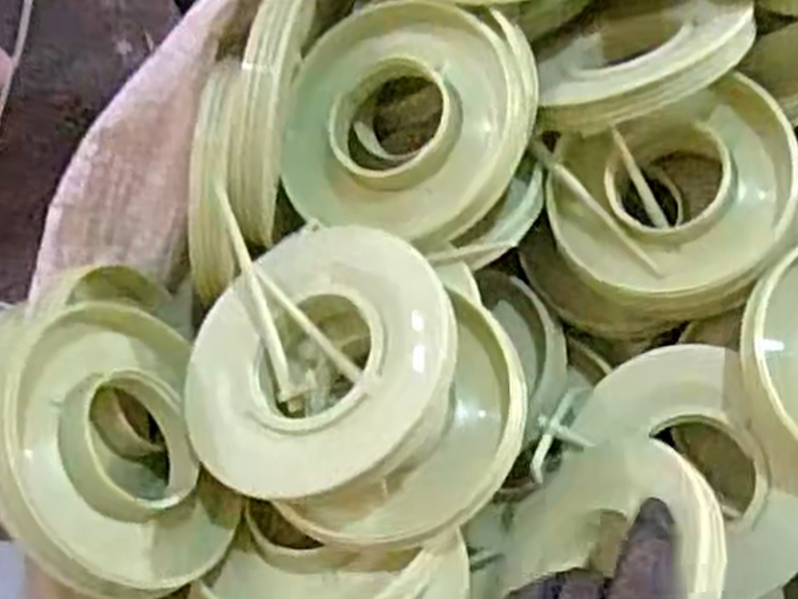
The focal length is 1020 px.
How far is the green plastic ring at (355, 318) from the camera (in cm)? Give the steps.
Opposite edges: (318, 228), (318, 497)
Real span ~ 12.1 cm
Apparent span = 497 - 228 = 269 px
Distance from the camera = focal length * real span / apparent span = 1020 * 12.1 / 269 = 45.9 cm
